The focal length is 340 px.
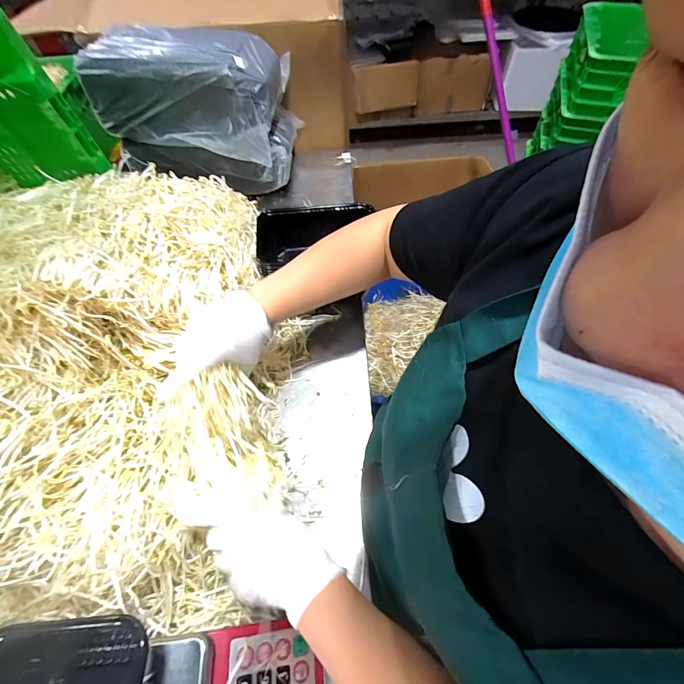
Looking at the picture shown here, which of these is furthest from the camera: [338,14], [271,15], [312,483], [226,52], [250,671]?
[271,15]

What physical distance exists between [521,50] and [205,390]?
7.988ft

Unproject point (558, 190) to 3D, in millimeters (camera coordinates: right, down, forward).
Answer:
(132, -93, 208)

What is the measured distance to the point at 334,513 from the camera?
414mm

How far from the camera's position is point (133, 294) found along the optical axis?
41.8 cm

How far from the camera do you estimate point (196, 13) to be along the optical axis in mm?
803

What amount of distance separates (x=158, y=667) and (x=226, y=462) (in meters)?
0.156

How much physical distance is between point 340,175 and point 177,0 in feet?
1.745

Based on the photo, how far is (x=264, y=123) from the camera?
60.1 cm

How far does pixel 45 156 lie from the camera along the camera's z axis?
1.840ft

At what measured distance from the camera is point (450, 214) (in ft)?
0.988

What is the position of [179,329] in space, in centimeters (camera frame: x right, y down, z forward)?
(-21.4, -1.7, 45.1)

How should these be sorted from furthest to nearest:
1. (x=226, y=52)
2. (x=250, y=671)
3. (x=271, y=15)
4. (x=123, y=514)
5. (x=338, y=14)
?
(x=271, y=15), (x=338, y=14), (x=226, y=52), (x=123, y=514), (x=250, y=671)

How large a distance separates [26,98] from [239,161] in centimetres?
30.4

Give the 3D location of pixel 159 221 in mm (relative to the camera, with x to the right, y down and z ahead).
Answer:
(-243, -160, 454)

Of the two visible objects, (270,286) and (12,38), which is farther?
(12,38)

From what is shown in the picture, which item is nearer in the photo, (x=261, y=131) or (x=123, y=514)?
(x=123, y=514)

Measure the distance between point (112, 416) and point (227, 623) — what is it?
26.0cm

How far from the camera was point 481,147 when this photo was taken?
228.2cm

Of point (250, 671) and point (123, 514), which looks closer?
point (250, 671)

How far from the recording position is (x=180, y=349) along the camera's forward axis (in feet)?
1.500

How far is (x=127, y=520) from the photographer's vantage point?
35.0cm

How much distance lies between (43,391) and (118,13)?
0.923m
